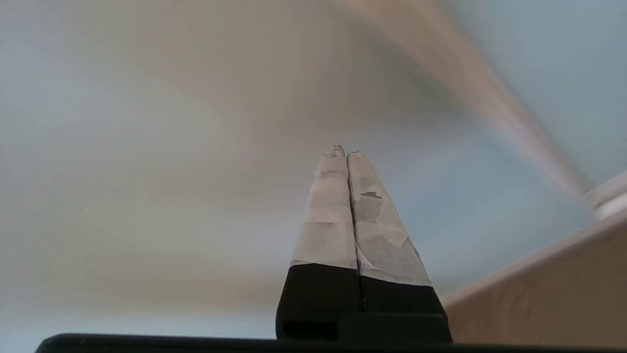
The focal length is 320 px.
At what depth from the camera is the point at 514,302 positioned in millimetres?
619

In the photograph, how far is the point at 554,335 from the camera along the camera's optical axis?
56.7 cm

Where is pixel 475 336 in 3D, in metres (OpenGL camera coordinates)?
(0.334, -0.331, -0.649)

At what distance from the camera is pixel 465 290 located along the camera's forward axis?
1.850ft

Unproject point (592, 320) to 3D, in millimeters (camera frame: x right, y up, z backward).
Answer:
(477, -247, -536)

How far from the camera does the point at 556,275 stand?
22.94 inches

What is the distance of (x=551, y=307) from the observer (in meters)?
0.577

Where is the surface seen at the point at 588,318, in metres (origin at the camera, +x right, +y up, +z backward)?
(0.473, -0.246, -0.541)

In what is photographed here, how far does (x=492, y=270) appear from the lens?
531 millimetres

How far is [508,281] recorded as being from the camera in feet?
2.082

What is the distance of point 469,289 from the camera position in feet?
1.850

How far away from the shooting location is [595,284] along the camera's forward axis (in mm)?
543
